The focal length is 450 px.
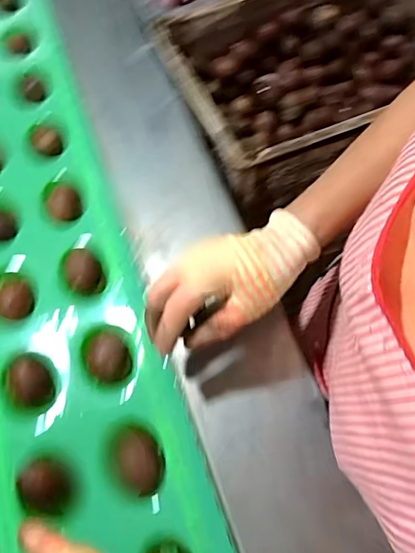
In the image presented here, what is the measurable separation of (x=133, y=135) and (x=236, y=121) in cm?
25.4

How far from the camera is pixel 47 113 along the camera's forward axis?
22.70 inches

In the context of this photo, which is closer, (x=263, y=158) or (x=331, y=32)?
(x=263, y=158)

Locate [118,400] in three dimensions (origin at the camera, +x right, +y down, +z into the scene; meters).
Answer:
(-0.089, 0.120, 0.441)

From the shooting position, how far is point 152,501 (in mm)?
404

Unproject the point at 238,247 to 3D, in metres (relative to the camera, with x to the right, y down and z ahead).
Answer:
(0.023, -0.024, 0.361)

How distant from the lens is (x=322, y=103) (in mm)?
759

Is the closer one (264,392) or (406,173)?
(406,173)

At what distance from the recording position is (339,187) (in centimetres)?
36.4

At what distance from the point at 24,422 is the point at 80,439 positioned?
56 millimetres

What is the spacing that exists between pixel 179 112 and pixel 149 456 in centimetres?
38.6

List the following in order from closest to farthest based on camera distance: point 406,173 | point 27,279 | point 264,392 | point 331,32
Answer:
point 406,173 → point 264,392 → point 27,279 → point 331,32

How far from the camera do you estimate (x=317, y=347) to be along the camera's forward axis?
0.439 meters

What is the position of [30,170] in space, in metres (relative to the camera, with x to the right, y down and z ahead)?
(-0.220, -0.131, 0.540)

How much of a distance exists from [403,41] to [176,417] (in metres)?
0.706

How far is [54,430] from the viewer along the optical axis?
427 mm

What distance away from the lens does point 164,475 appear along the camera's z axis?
41.6 centimetres

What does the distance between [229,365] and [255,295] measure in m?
0.103

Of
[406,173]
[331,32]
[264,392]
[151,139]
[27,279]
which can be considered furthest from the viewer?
[331,32]

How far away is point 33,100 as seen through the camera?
0.590 metres

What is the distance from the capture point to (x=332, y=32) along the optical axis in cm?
75.3

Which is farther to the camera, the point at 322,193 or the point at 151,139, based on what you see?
the point at 151,139

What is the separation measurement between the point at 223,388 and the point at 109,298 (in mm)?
154
